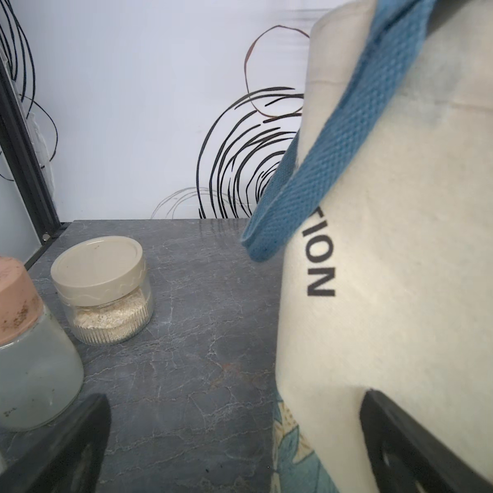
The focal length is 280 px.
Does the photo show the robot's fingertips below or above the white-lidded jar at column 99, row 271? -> Below.
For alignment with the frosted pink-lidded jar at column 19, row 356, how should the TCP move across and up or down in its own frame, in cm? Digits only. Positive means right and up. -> [-14.0, -5.1]
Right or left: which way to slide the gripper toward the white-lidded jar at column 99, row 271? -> left
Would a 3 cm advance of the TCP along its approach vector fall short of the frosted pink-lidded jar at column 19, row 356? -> Yes.
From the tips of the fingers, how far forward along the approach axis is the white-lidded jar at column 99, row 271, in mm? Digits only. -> 147
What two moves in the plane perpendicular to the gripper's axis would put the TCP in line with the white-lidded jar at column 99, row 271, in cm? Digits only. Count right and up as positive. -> [-12.0, -3.8]
